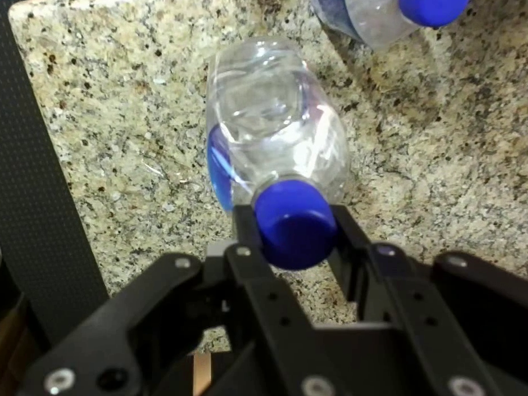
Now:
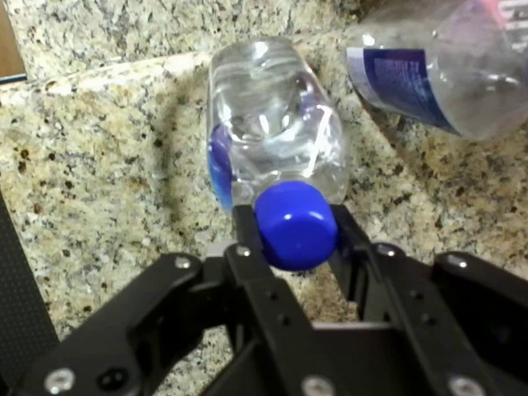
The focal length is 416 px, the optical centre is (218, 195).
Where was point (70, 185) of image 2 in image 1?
[88, 86]
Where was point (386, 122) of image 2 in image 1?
[340, 42]
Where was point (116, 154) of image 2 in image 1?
[125, 61]
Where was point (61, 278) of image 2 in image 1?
[81, 164]
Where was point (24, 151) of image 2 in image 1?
[51, 56]
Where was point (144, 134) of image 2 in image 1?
[147, 45]
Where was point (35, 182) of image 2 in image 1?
[60, 83]
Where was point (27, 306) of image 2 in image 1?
[35, 219]
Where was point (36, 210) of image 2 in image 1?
[61, 106]
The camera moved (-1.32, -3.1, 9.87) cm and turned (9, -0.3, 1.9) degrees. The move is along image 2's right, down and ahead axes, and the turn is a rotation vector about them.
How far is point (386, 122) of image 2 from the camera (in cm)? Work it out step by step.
In image 1: (340, 42)
Lens distortion: small
With the camera's turn undone = (340, 42) rotated by (-9, 0.3, -1.9) degrees = (333, 109)
Shift in x = 333 - 386 = -53 px
Pixels from centre = 333 - 218 = 115 px
Depth = (focal length * move right - pixels from centre * move ahead) / shift = (416 * (-1.32) - 115 * 9.87) / (-53) = (-549.12 - 1135.05) / (-53) = -1684.17 / (-53) = 31.8 cm
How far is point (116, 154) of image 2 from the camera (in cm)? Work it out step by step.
In image 1: (125, 61)
Lens distortion: small
With the camera's turn undone = (125, 61) rotated by (-9, 0.3, -1.9) degrees = (127, 133)
Shift in y = 133 - 154 = -21 px
Pixels from centre = 133 - 195 = -62 px
Depth = (focal length * move down - pixels from centre * move ahead) / shift = (416 * (-3.1) - (-62) * 9.87) / (-21) = (-1289.6 - (-611.94)) / (-21) = -677.66 / (-21) = 32.3 cm
